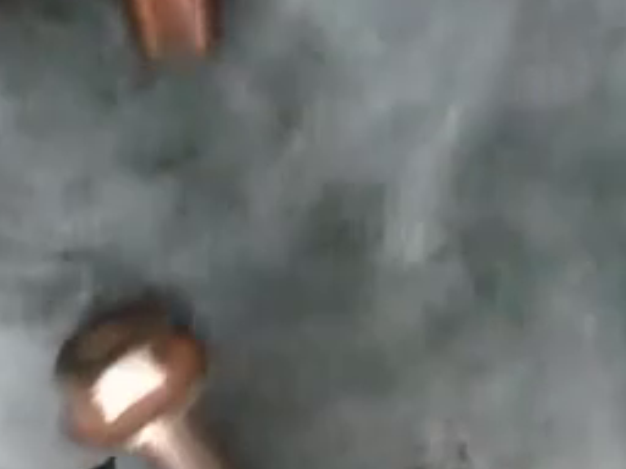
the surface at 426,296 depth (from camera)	5.2 in
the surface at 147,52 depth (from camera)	4.6 in
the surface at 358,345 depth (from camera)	5.3 in
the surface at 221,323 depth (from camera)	5.3 in
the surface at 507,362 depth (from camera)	5.4 in
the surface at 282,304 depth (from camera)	5.2 in
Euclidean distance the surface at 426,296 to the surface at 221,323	1.0 in
